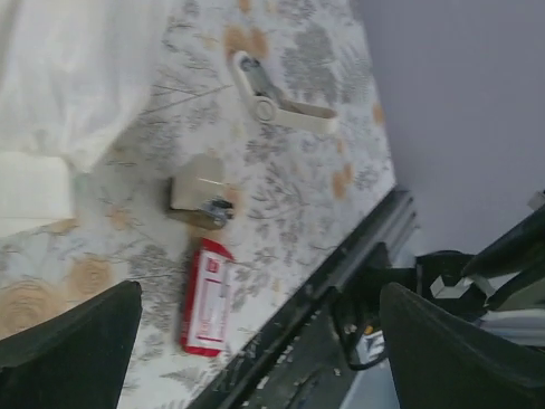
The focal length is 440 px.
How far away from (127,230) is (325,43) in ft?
1.327

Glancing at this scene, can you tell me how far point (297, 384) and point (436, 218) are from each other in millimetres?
521

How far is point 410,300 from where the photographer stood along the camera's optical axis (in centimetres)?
12.0

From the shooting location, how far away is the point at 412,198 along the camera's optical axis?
2.707 feet

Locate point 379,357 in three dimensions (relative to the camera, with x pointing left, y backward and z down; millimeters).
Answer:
(-142, -567, 204)

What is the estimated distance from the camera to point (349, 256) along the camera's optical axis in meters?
0.562

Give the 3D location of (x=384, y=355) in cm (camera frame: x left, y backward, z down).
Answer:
(-15.4, -58.3, 20.7)

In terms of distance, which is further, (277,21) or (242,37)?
(277,21)

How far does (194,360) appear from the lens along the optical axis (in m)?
0.308

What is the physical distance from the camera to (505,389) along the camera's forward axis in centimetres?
6.9

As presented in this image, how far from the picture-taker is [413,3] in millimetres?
713

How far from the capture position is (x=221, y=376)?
33.3cm

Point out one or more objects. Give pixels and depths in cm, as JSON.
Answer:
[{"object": "stapler", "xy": [283, 103], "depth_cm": 41.6}, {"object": "staples", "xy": [208, 208], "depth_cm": 30.9}]

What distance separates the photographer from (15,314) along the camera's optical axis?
0.211 m

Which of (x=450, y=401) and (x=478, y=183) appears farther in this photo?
(x=478, y=183)

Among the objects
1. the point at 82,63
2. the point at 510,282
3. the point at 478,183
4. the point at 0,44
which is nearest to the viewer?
the point at 510,282

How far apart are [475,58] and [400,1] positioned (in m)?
0.151

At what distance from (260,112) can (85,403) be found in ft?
1.100
